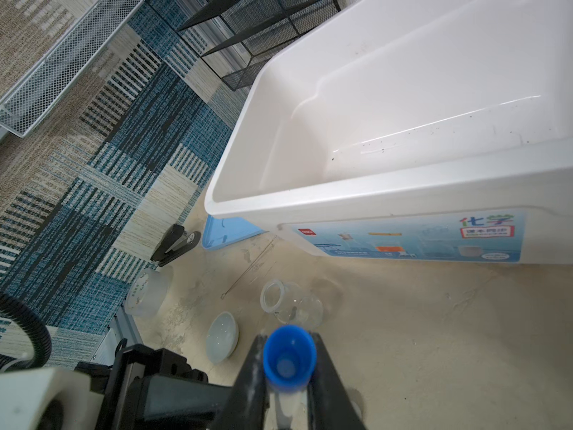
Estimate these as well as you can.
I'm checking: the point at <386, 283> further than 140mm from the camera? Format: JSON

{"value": true}

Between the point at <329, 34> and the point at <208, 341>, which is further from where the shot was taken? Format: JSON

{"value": "point at <208, 341>"}

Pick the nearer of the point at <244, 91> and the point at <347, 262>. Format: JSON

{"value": "point at <347, 262>"}

